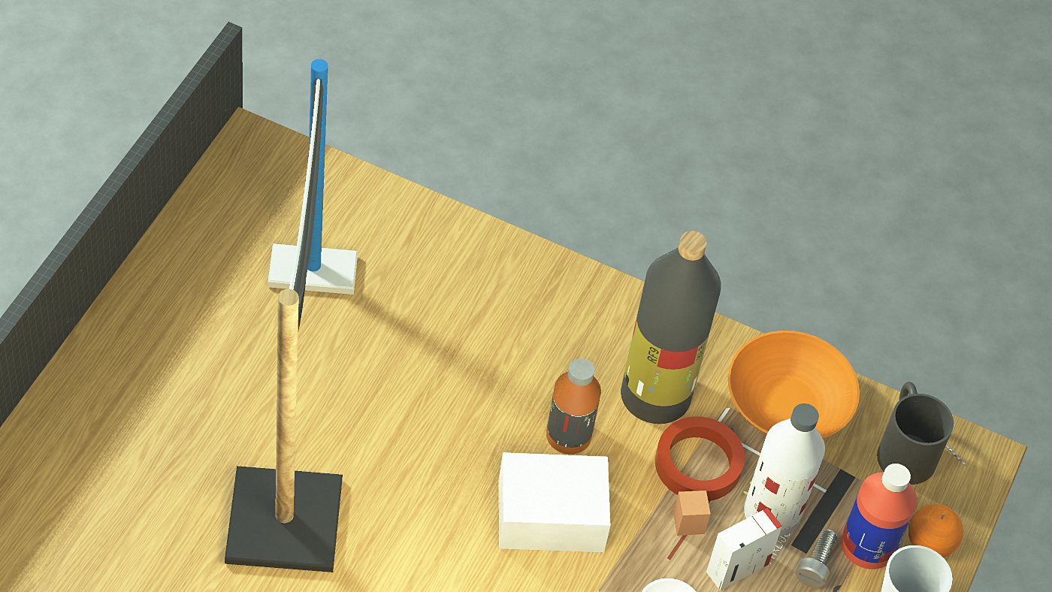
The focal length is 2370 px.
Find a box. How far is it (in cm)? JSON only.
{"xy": [744, 548], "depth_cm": 270.1}
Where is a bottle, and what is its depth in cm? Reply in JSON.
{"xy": [671, 332], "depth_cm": 273.7}
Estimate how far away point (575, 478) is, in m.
2.760
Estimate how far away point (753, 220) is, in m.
4.124
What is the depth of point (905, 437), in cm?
280.6
